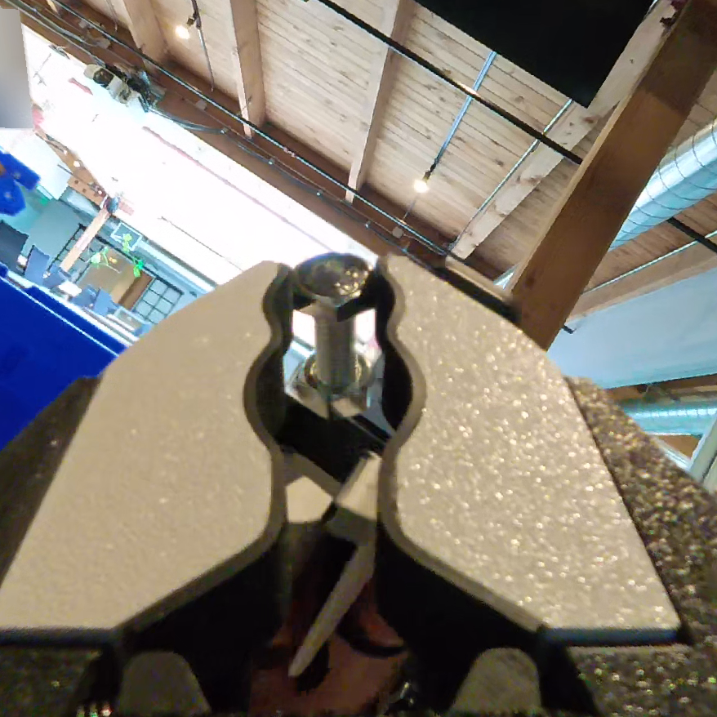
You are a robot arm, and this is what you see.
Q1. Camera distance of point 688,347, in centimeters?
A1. ~378.9 centimeters.

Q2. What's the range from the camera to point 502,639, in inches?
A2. ~2.6 inches.

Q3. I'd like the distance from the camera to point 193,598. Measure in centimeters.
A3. ~6.7 centimeters.

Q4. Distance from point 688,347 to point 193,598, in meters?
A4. ~4.169 meters.

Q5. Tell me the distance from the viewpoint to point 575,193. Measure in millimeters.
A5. ~1997 millimeters.

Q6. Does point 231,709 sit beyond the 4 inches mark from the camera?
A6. Yes.

